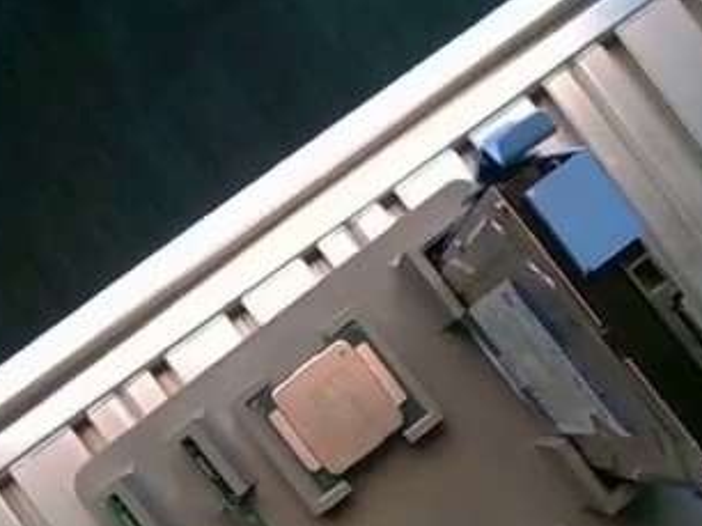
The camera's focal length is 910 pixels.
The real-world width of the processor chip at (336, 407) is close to 2.0 inches.
